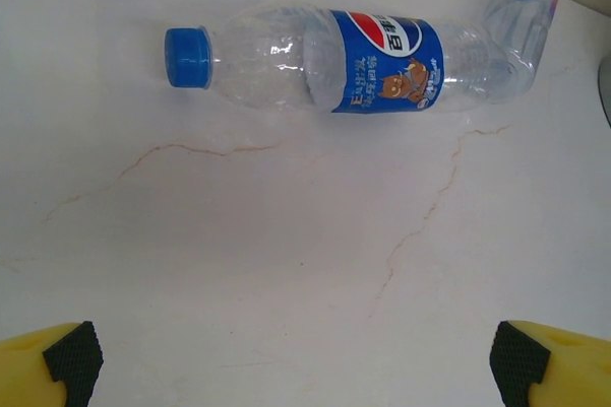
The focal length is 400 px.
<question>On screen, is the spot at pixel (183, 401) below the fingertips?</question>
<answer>Yes.</answer>
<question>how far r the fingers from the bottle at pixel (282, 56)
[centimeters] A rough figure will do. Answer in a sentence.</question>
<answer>From the fingertips, the distance to the bottle at pixel (282, 56) comes to 17 cm.</answer>
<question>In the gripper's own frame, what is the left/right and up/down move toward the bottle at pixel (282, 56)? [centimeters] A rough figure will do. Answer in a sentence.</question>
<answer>The gripper should go 1 cm to the left and 4 cm up.</answer>
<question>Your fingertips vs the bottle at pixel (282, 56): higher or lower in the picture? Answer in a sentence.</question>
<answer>The fingertips are lower in the picture.</answer>
